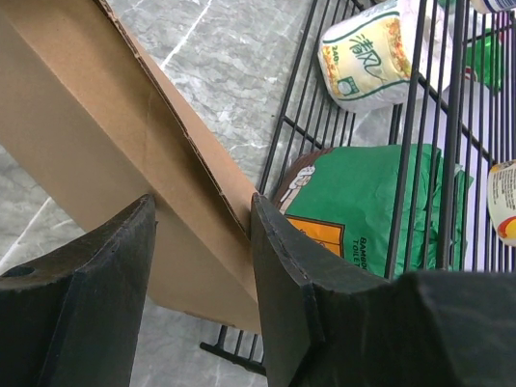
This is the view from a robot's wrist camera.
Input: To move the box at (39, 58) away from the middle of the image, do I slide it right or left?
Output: left
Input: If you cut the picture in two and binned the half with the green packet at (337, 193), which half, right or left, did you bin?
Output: right
